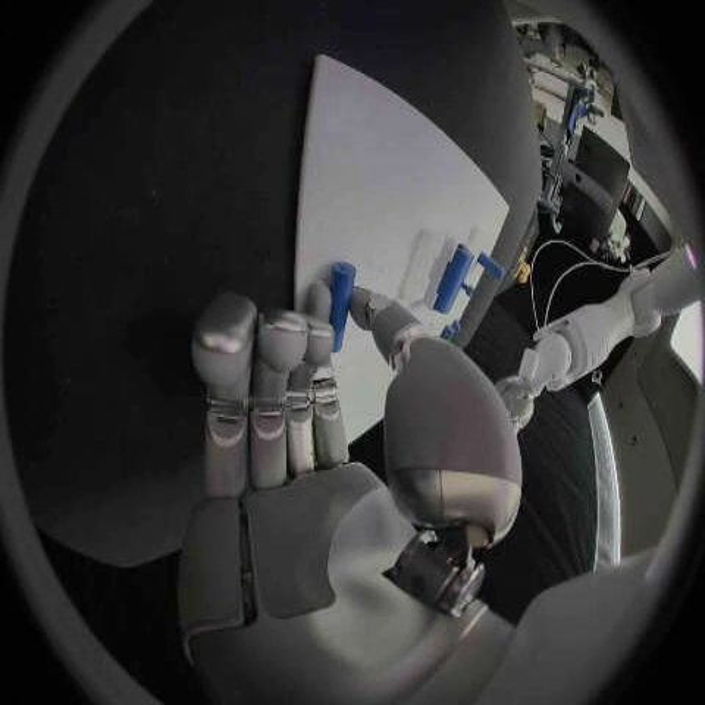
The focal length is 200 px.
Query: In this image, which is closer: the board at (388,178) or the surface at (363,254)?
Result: The board at (388,178).
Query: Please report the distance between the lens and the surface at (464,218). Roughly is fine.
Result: Approx. 18 cm.
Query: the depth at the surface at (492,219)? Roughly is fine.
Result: Approx. 23 cm.
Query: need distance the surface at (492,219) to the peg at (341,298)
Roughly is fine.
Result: Approx. 28 cm.
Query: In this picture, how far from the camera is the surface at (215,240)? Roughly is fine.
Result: Approx. 8 cm.
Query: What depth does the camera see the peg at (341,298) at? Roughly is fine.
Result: Approx. 12 cm.
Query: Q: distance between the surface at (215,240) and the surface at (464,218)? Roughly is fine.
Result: Approx. 23 cm.
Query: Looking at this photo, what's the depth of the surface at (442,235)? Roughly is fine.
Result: Approx. 17 cm.
